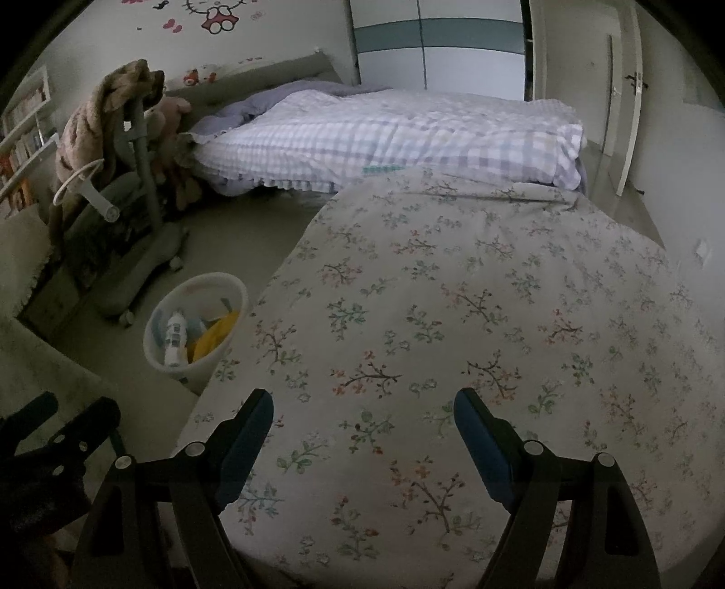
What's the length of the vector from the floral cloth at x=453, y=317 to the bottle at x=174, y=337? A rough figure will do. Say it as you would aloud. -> thirty-seven centimetres
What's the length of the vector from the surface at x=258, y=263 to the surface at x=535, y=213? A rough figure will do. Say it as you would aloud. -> eighty-four centimetres
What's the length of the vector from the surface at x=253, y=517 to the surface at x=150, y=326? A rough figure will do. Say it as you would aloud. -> thirty-three centimetres
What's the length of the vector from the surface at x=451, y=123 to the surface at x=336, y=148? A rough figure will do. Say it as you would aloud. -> twenty-eight centimetres
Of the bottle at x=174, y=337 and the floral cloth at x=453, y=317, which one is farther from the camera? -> the bottle
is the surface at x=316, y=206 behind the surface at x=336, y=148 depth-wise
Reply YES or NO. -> YES
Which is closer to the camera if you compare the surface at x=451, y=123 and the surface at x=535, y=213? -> the surface at x=535, y=213
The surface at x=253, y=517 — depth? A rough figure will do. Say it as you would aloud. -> sixteen centimetres
